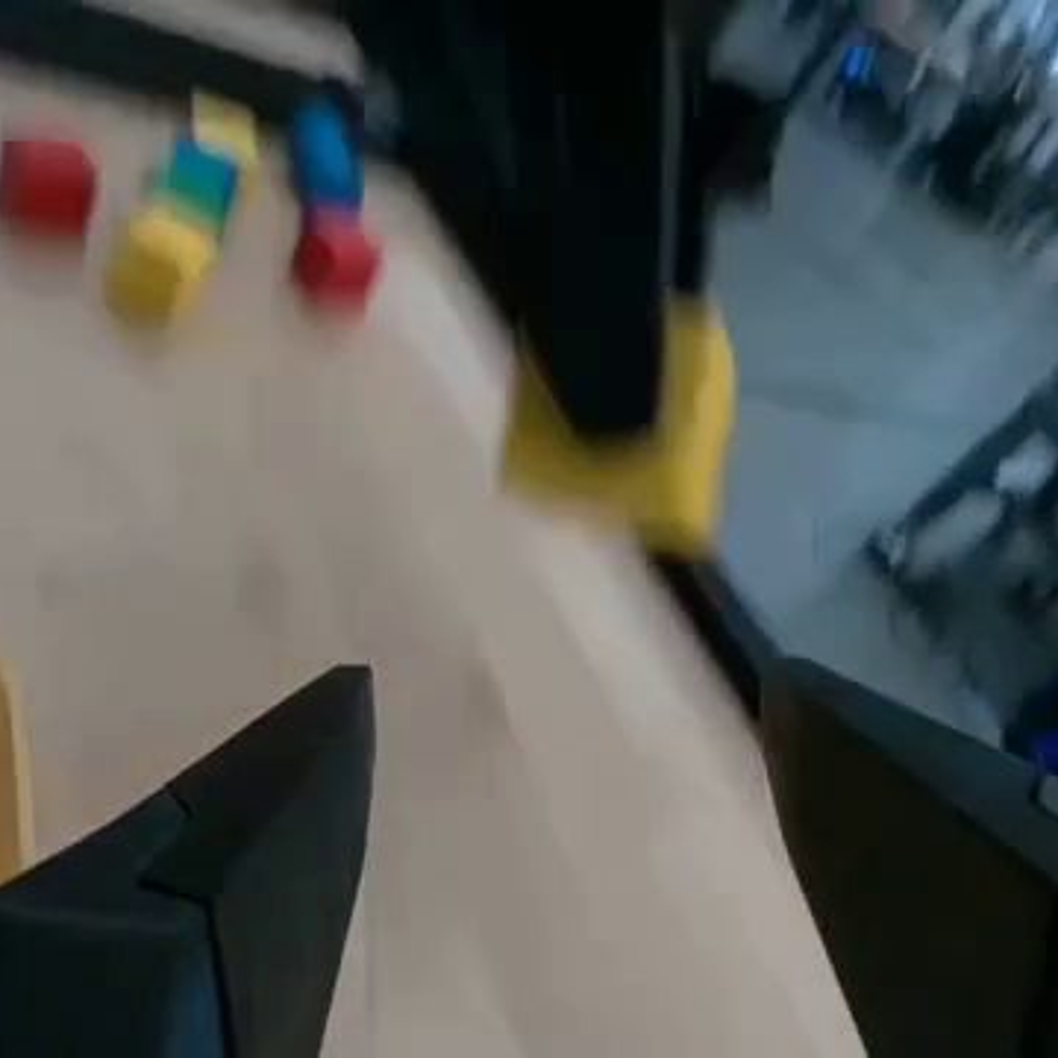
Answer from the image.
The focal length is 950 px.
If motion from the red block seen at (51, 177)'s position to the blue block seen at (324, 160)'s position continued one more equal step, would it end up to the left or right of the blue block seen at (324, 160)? right
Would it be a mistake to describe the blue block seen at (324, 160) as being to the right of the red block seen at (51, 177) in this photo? no
